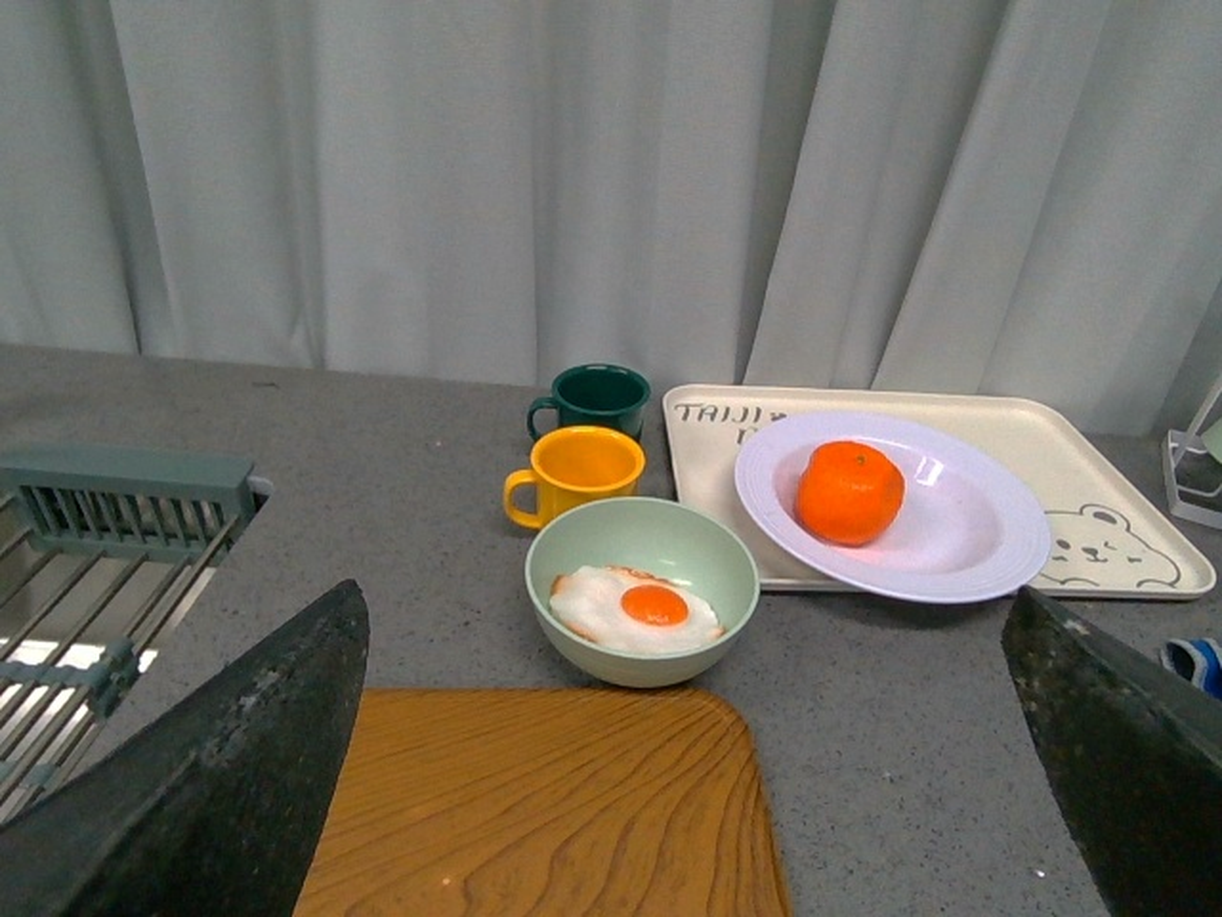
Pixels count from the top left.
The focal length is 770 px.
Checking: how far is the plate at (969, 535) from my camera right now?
570 mm
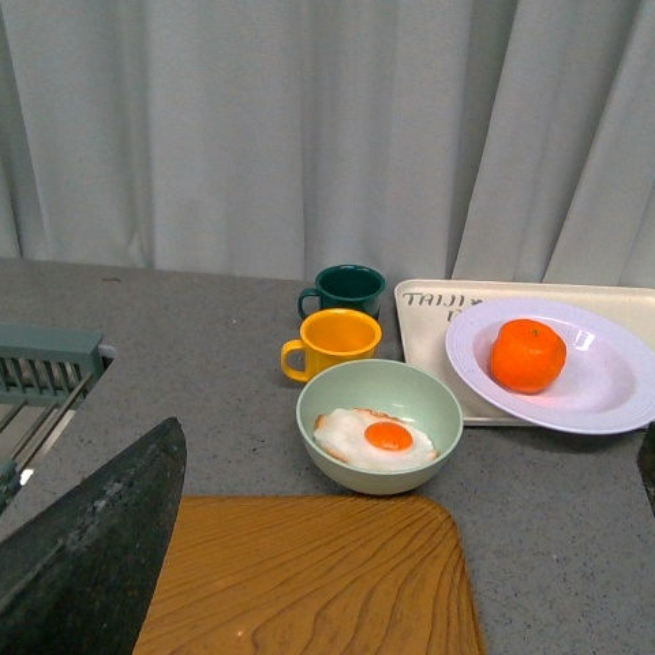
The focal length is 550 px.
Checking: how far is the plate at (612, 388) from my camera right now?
573 mm
